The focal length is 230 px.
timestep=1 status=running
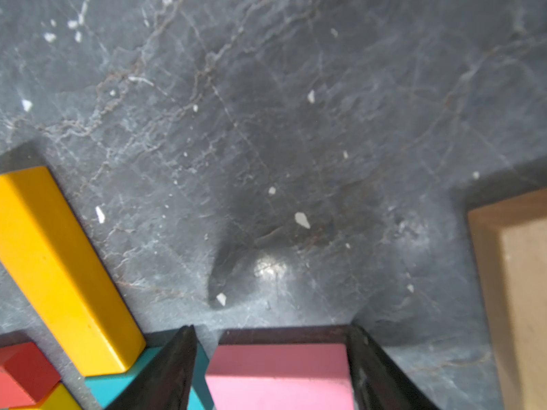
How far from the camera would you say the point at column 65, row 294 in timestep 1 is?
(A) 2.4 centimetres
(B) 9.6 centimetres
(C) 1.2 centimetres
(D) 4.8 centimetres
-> B
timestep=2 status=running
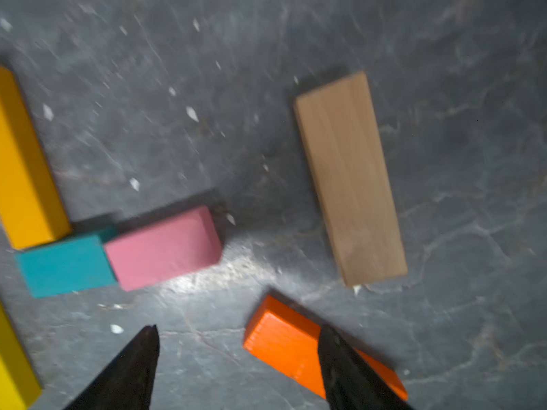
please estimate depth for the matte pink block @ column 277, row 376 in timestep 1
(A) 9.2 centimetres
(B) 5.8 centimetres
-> A
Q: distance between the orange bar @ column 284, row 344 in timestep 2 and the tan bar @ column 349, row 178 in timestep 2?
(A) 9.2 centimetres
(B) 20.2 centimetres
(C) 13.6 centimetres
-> A
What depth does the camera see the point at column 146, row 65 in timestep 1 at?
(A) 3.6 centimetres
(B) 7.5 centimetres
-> B
